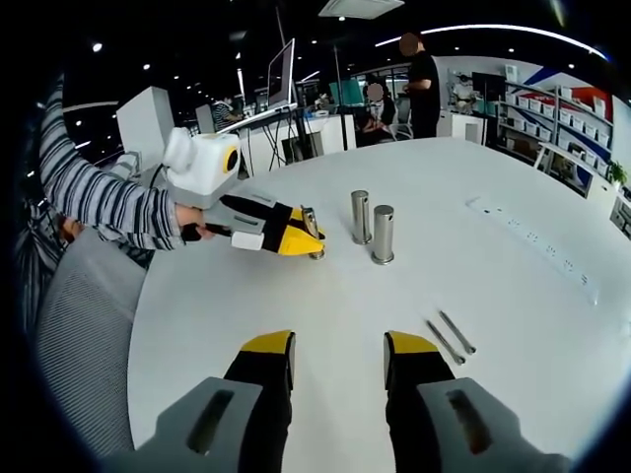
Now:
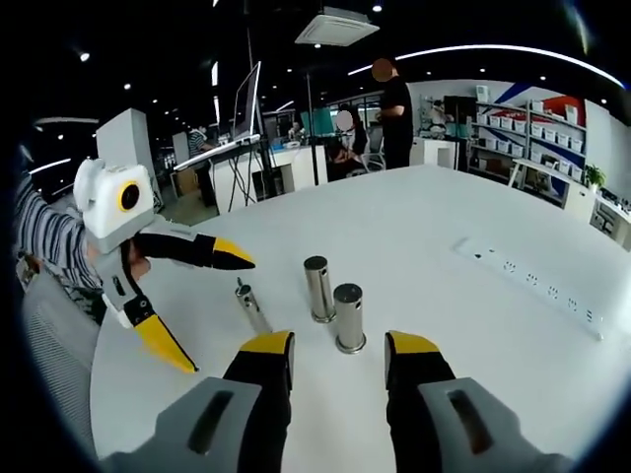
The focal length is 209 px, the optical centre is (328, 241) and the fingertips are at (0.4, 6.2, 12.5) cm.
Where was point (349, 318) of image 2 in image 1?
[382, 230]
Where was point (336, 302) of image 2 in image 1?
[374, 216]
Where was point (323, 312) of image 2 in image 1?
[362, 236]
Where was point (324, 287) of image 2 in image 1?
[365, 214]
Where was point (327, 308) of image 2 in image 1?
[365, 234]
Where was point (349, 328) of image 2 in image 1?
[382, 241]
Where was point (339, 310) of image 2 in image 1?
[375, 227]
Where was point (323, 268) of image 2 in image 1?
[365, 197]
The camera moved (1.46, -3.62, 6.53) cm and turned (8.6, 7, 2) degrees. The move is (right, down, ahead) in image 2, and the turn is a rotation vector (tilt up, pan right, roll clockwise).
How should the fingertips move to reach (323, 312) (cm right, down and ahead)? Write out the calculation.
Match in image 1: (362, 236)
Lens distortion: too large to triangulate
Depth by eye ≈ 18.7 cm
Right of the camera ≈ -0.5 cm
Down from the camera ≈ 6.7 cm
From the fingertips = (right, down, depth) − fingertips = (-0.5, 6.7, 18.7) − (0.4, 6.2, 12.5) = (-0.9, 0.5, 6.2) cm
If I closed now, would that point be between the fingertips? no
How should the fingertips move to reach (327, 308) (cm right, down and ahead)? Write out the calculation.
Match in image 1: (365, 234)
Lens distortion: too large to triangulate
Depth by eye ≈ 18.6 cm
Right of the camera ≈ -0.1 cm
Down from the camera ≈ 6.2 cm
From the fingertips = (right, down, depth) − fingertips = (-0.1, 6.2, 18.6) − (0.4, 6.2, 12.5) = (-0.5, 0.0, 6.1) cm
If I closed now, would that point be between the fingertips? no
